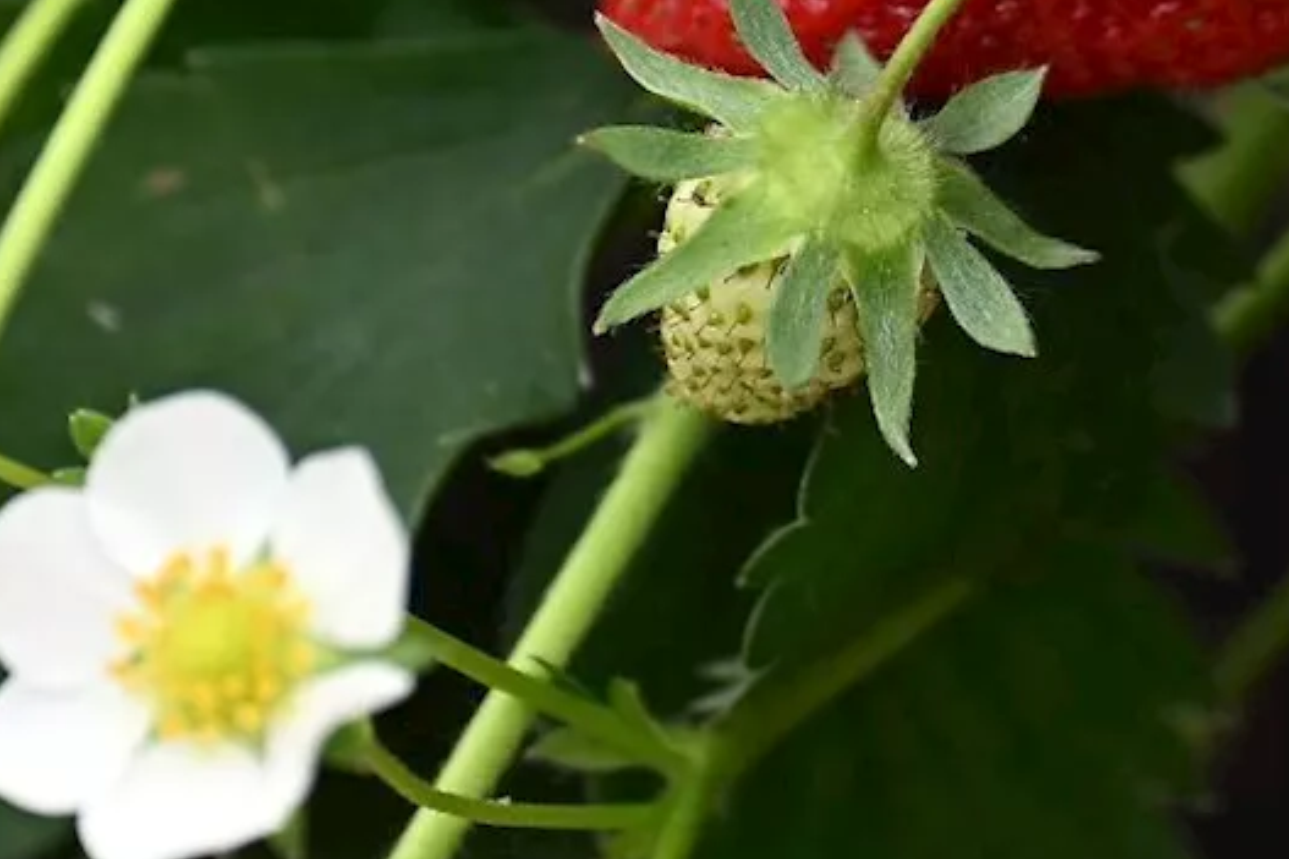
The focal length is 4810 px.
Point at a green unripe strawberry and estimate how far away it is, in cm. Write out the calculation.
Location: (742, 331)
Opposite edges: (661, 219), (805, 409)
Size in pixels = sqrt((805 - 661)^2 + (409 - 219)^2) = 238 px
Real size: about 1.2 cm
Distance from the camera = focal length * real size / size in pixels = 4810 * 1.2 / 238 = 24.3 cm
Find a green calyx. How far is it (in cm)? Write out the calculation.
Location: (818, 223)
Opposite edges: (598, 23), (1035, 348)
Size in pixels = sqrt((1035 - 598)^2 + (348 - 23)^2) = 545 px
Real size: about 2.7 cm
Distance from the camera = focal length * real size / size in pixels = 4810 * 2.7 / 545 = 23.8 cm
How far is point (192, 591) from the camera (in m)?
0.221
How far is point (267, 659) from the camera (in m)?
0.218
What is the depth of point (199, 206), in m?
0.299
